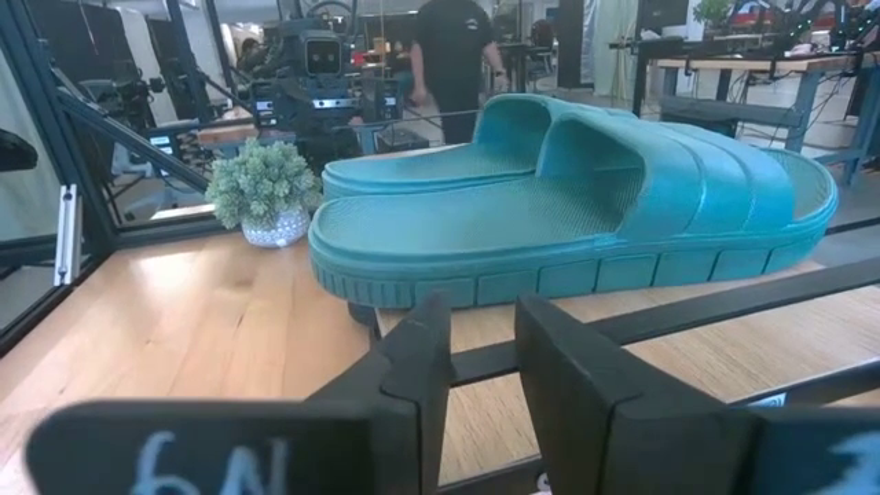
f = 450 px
Looking down the gripper's axis, how far ahead of the tips is the slide at (655, 205)? 0.073 m
what's the side-to-side gap from the fingers to the slide at (655, 205) 0.074 m to the right
in gripper frame, up/down to the slide at (655, 205)? 0.010 m up
